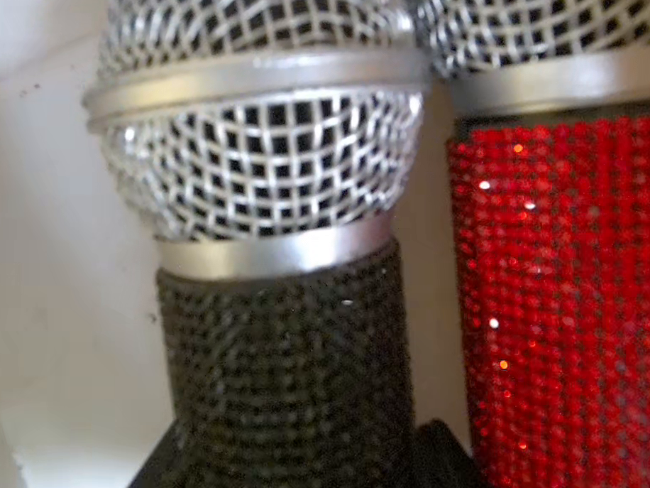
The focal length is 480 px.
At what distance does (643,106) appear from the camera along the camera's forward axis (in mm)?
61

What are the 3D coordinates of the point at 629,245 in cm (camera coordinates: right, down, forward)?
(3.9, 0.0, 6.4)

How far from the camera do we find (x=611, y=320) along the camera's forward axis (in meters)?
0.07

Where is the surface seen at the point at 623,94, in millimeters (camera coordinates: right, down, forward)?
(38, -18, 61)

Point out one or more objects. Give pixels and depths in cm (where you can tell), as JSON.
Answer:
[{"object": "black mic", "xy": [283, 397]}, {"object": "black microphone", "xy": [279, 339]}, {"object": "red microphone", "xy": [595, 315], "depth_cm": 6.7}]

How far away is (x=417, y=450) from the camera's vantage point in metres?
0.08

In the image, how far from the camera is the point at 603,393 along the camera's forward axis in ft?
0.22

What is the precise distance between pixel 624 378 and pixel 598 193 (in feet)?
0.07

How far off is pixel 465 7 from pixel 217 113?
36 millimetres

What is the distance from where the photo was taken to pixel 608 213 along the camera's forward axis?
0.06m

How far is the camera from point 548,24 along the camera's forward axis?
60mm

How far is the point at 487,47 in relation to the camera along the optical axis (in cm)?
6.4

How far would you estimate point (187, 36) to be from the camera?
0.05 meters
